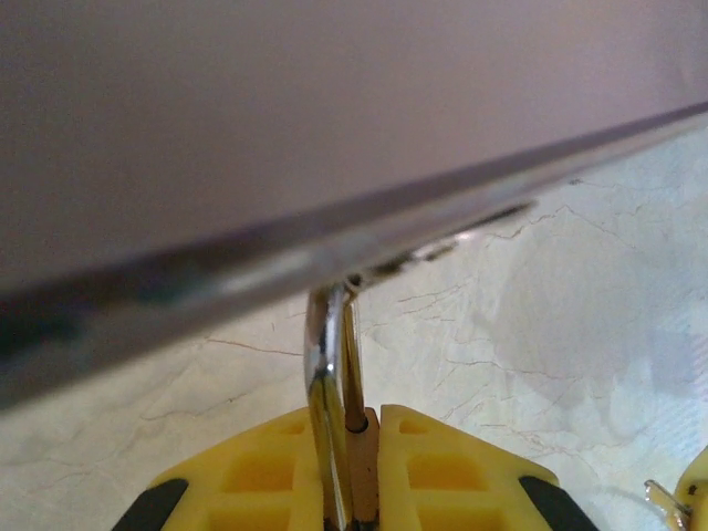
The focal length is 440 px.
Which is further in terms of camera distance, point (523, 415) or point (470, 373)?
point (523, 415)

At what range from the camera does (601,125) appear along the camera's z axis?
239 mm

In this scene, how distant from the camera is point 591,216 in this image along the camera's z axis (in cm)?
22.9

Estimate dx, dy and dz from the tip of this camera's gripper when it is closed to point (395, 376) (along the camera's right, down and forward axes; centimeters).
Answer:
(1.5, 0.0, 4.7)

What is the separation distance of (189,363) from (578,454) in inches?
7.85

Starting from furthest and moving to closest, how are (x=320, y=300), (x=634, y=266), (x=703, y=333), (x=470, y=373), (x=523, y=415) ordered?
(x=703, y=333) → (x=634, y=266) → (x=523, y=415) → (x=470, y=373) → (x=320, y=300)

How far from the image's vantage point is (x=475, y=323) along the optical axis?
6.52 inches

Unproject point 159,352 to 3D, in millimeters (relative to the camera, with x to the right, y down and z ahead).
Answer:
(-42, 19, 96)

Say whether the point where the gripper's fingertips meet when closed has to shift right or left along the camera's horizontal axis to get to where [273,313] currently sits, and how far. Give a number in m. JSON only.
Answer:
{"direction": "left", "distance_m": 0.020}

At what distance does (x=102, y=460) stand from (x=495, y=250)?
14.7 centimetres

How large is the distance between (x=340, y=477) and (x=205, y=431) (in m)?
0.05

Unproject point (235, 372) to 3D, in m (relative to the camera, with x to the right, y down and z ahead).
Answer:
(-0.028, 0.026, 0.107)

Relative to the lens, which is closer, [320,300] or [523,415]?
[320,300]

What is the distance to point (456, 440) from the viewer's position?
74 mm

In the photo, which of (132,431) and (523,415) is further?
(523,415)

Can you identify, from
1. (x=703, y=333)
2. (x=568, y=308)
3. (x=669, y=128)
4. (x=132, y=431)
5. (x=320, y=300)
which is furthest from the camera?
(x=703, y=333)

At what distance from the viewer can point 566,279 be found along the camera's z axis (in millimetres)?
210

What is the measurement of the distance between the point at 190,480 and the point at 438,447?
3.9cm

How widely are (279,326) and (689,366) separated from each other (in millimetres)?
350

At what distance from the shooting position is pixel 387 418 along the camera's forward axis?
8.3 cm

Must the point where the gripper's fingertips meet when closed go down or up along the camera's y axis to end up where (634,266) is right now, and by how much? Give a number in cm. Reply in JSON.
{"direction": "up", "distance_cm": 3.6}

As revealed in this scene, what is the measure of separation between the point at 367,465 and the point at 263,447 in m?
0.02

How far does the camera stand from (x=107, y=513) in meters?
0.09

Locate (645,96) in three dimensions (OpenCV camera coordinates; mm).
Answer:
(196, -112, 283)

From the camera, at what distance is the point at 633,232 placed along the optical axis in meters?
0.26

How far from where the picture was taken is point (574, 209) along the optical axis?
0.22 metres

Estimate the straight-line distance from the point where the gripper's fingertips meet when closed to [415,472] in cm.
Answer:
3.0
